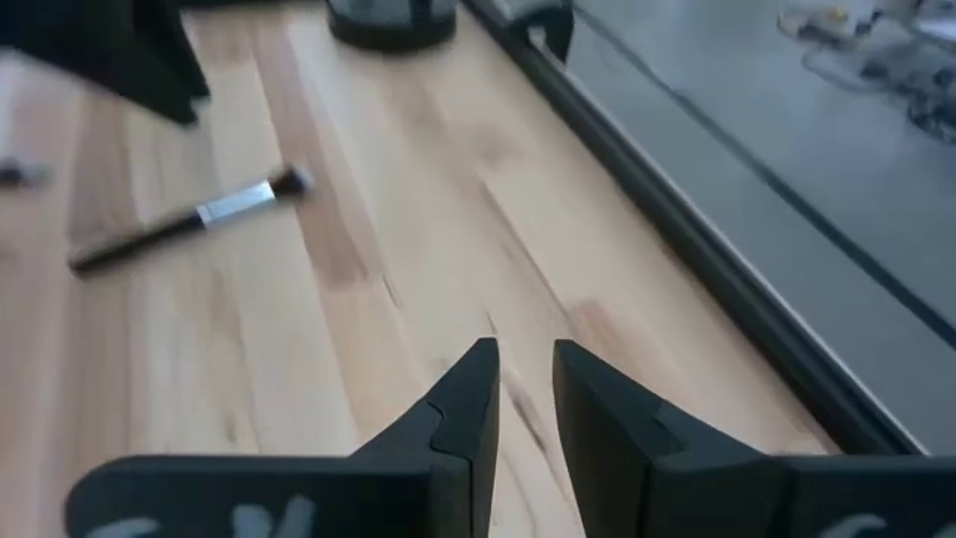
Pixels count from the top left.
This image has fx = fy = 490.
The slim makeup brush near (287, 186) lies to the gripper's left.
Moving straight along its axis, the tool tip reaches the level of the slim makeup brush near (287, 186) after 22.7 centimetres.
